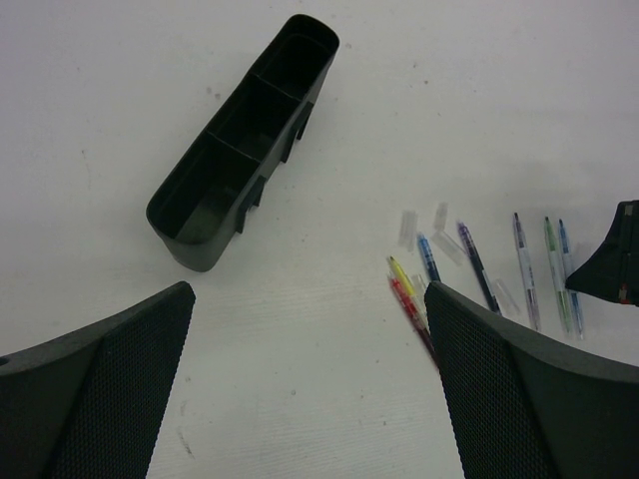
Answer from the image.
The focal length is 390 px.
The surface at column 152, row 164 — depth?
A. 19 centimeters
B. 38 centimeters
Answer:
B.
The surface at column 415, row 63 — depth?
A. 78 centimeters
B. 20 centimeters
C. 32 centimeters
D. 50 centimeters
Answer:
D.
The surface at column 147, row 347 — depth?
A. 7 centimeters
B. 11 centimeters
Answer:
B.
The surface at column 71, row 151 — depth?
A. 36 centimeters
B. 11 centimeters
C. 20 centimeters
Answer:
A.
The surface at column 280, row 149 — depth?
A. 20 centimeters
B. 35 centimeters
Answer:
B.
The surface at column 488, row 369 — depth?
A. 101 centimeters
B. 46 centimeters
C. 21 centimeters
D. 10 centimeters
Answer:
D.
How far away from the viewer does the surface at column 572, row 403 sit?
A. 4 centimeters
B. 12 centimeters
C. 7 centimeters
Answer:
C.
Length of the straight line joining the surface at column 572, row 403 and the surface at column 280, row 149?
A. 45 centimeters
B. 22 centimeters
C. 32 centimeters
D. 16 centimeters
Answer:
C.
